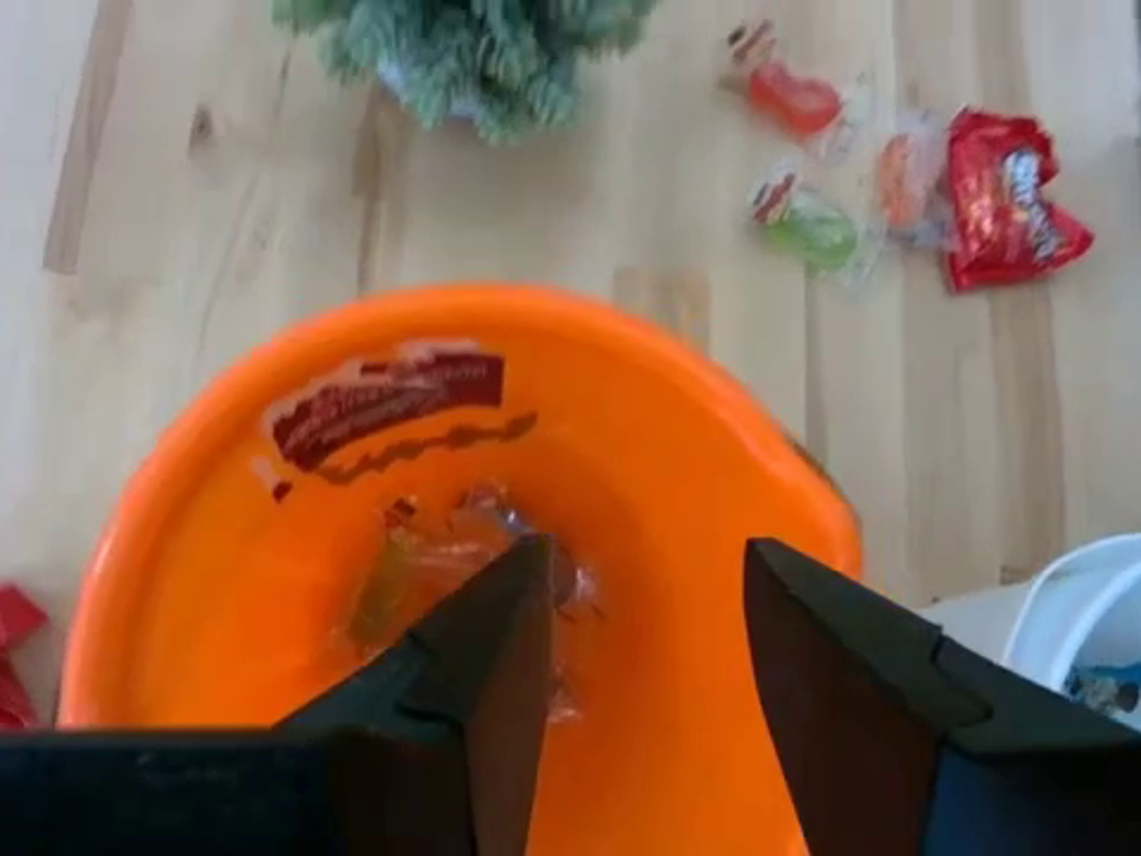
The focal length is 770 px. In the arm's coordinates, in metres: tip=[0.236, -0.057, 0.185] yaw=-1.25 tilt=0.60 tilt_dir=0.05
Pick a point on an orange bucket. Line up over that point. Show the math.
Orange bucket: pixel (578, 412)
Going straight down, the gripper lands at: (521, 599)
Offset right in the image ≈ 0.007 m
Offset up in the image ≈ 0.050 m
Image right, in the arm's axes = (cos(yaw), sin(yaw)) = (cos(-1.25), sin(-1.25)) = (0.315, -0.949)
Image up, in the arm's axes = (-sin(yaw), cos(yaw)) = (0.949, 0.315)
Move = offset right · image right + offset up · image up = 0.007 · (0.315, -0.949) + 0.050 · (0.949, 0.315) = (0.050, 0.009) m
Target = tip + move = (0.236, -0.057) + (0.050, 0.009) = (0.286, -0.048) m
Length of the move = √(0.050² + 0.009²) = 0.051 m
Lined up to begin with (within 0.02 m)? 0.051 ≥ 0.02, so no
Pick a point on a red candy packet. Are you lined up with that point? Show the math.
Red candy packet: pixel (1020, 236)
Going straight down, the gripper lands at: (521, 599)
Offset right in the image ≈ 0.222 m
Offset up in the image ≈ 0.159 m
Image right, in the arm's axes = (cos(yaw), sin(yaw)) = (cos(-1.25), sin(-1.25)) = (0.315, -0.949)
Image up, in the arm's axes = (-sin(yaw), cos(yaw)) = (0.949, 0.315)
Move = offset right · image right + offset up · image up = 0.222 · (0.315, -0.949) + 0.159 · (0.949, 0.315) = (0.221, -0.161) m
Target = tip + move = (0.236, -0.057) + (0.221, -0.161) = (0.457, -0.218) m
Length of the move = √(0.221² + (-0.161)²) = 0.273 m
Lined up (within 0.02 m)? 0.273 ≥ 0.02, so no
